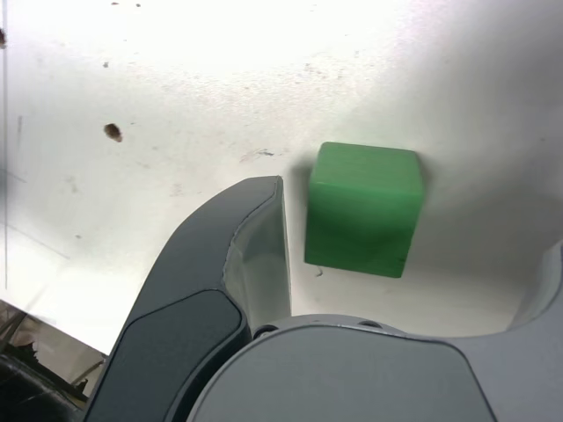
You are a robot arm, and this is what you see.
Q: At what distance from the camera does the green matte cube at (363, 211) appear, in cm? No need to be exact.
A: around 12 cm
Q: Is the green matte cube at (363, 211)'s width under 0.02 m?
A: no
